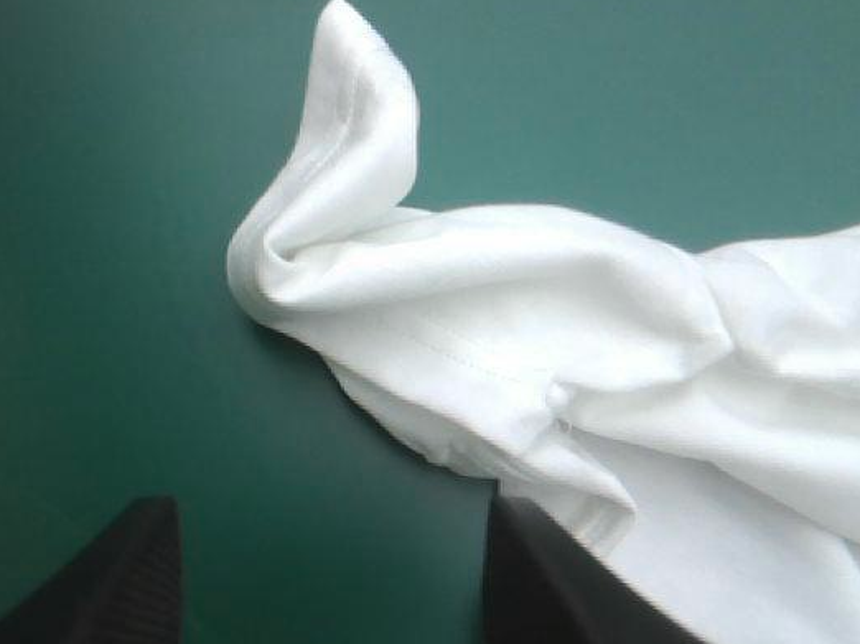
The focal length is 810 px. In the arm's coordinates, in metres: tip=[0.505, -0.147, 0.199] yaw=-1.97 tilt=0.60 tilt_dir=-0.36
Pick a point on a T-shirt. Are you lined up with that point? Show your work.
T-shirt: at (503, 313)
Where the gripper would land if lowered vertically: (348, 543)
Gap right in the image ≈ 0.042 m
Gap up in the image ≈ 0.058 m
Image right, in the arm's axes = (cos(yaw), sin(yaw)) = (cos(-1.97), sin(-1.97)) = (-0.389, -0.921)
Image up, in the arm's axes = (-sin(yaw), cos(yaw)) = (0.921, -0.389)
Move = gap right × image right + gap up × image up = 0.042 × (-0.389, -0.921) + 0.058 × (0.921, -0.389) = (0.037, -0.061) m
New position = tip + move = (0.505, -0.147) + (0.037, -0.061) = (0.542, -0.208) m
Length of the move = √(0.037² + (-0.061)²) = 0.071 m
Lined up (within 0.02 m)? 0.071 ≥ 0.02, so no
